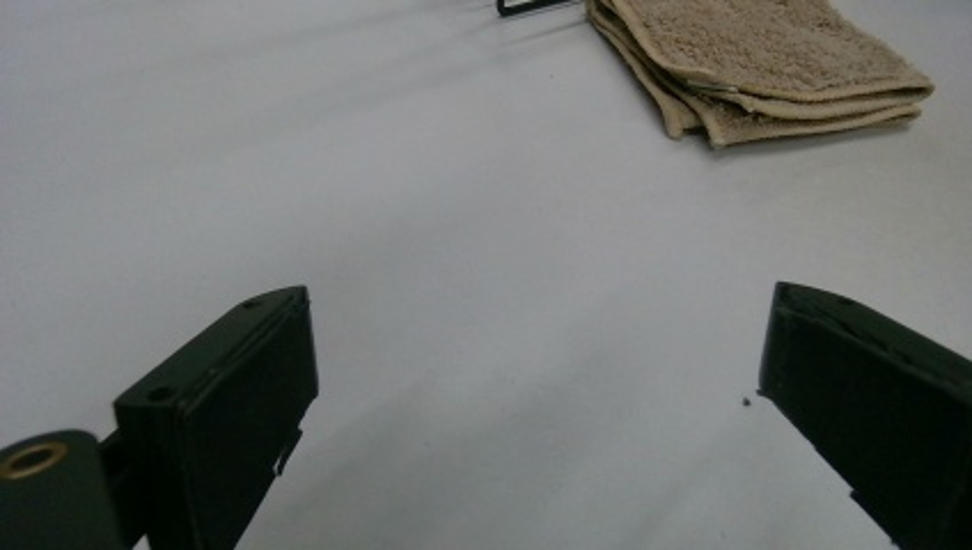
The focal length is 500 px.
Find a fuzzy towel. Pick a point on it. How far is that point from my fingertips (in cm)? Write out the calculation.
Where the fingertips would meet: at (529, 308), depth ≈ 11.4 cm
Fuzzy towel: at (757, 69), depth ≈ 21.9 cm
Ahead = object depth - fingertip depth = 21.9 - 11.4 = 10.5 cm
Right of the fingertips ≈ 11.0 cm
Down from the fingertips ≈ -9.9 cm
Total distance = sqrt(ahead^2 + right^2 + down^2) = sqrt(10.5^2 + 11.0^2 + (-9.9)^2) = 18.1 cm
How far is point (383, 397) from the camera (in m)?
0.128
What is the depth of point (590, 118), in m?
0.215
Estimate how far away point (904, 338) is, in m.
0.067
